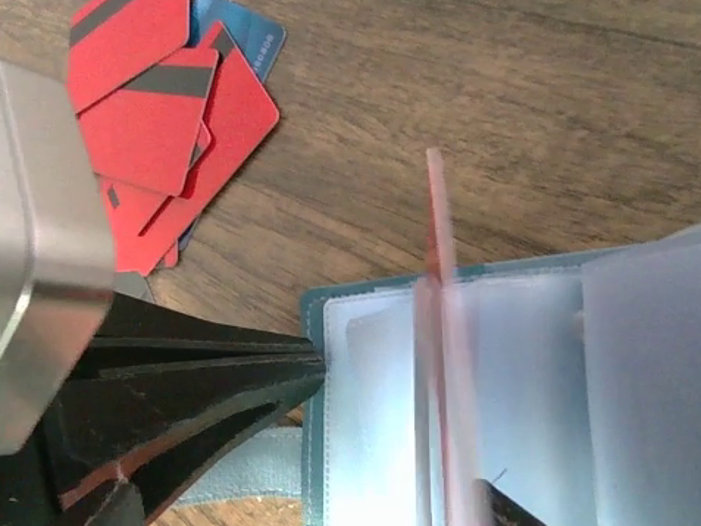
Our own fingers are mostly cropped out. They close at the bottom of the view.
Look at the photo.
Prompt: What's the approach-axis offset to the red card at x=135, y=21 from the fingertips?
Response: 19.5 cm ahead.

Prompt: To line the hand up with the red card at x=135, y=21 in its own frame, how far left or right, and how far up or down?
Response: Move the gripper 6.7 cm to the left and 7.9 cm up.

